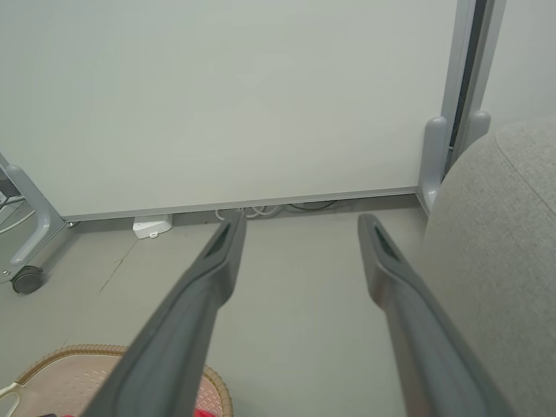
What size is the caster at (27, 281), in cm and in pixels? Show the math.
Actual span: about 6.6 cm
Opposite edges: (27, 265), (27, 293)
Apparent span = 293 - 265 = 28 px
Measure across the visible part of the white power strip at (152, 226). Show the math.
Actual span: about 10.0 cm
Opposite edges: (132, 228), (172, 225)
Apparent span = sqrt((172 - 132)^2 + (228 - 225)^2) = 40 px
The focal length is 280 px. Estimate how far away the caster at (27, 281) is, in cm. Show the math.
Distance from the camera = focal length * actual span / apparent span = 280 * 6.6 / 28 = 66.0 cm
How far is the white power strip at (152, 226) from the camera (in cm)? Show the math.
Distance from the camera = focal length * actual span / apparent span = 280 * 10.0 / 40 = 70.0 cm
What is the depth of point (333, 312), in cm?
51.9
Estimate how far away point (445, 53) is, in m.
0.469
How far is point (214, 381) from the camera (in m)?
0.302
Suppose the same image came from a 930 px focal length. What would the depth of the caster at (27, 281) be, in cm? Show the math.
Distance from the camera = focal length * actual span / apparent span = 930 * 6.6 / 28 = 219.2 cm
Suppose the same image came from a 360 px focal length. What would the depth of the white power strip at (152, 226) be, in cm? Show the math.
Distance from the camera = focal length * actual span / apparent span = 360 * 10.0 / 40 = 90.0 cm
